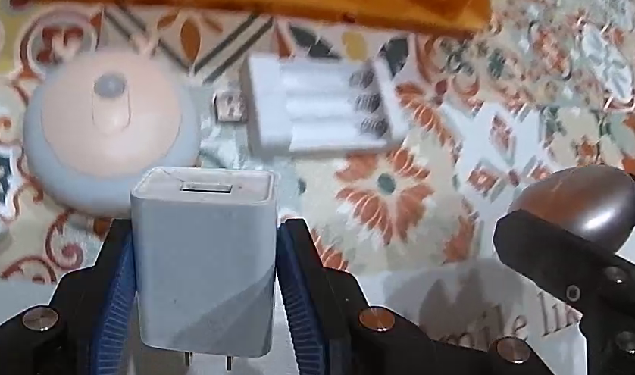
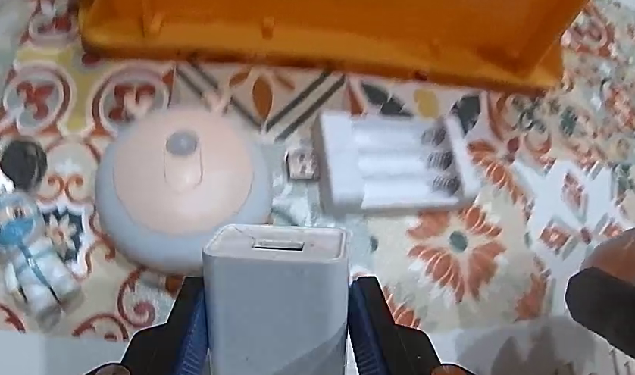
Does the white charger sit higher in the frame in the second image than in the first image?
no
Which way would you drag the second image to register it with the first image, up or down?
up
